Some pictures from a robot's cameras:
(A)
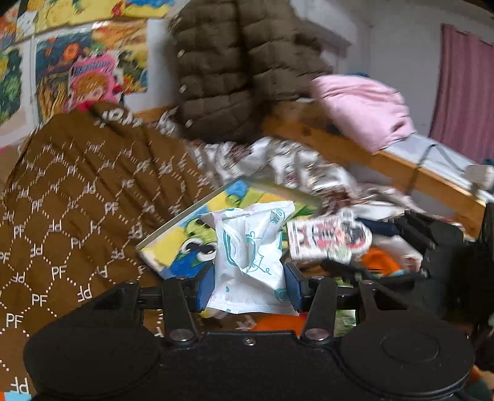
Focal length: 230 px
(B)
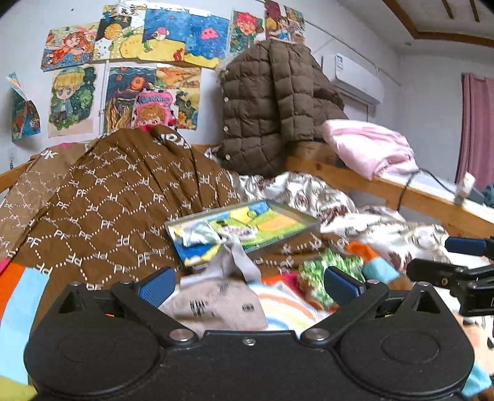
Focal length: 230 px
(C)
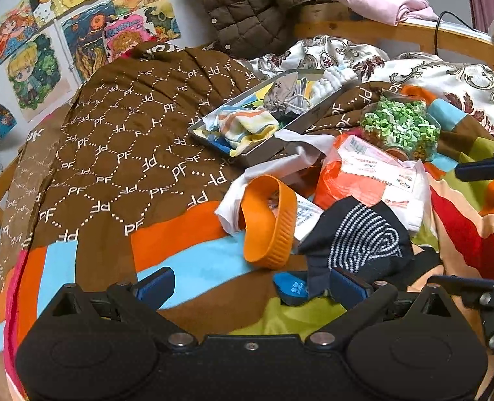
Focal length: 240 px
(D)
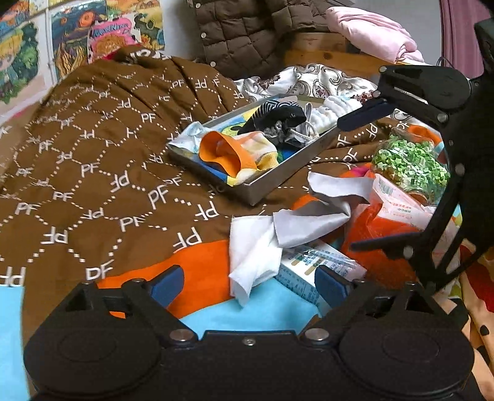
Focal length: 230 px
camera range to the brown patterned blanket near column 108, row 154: 33.7 cm.
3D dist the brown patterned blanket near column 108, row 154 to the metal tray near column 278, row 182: 29.2 cm.
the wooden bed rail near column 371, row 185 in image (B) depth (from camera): 64.7 cm.
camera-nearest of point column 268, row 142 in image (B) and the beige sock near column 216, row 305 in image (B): The beige sock near column 216, row 305 in image (B).
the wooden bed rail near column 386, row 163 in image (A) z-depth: 50.3 cm.
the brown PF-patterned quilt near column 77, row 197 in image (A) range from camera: 41.0 cm.
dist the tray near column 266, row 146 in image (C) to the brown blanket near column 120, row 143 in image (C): 32.8 cm.
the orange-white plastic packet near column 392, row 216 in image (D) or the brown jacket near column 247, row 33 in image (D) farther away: The brown jacket.
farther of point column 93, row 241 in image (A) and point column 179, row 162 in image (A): Point column 179, row 162 in image (A).
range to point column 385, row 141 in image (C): 32.6 cm.
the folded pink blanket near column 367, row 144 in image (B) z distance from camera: 67.2 cm.
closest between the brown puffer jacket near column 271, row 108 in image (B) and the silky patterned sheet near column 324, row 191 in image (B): The silky patterned sheet.
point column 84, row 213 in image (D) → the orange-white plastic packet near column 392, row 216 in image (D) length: 37.2 cm.
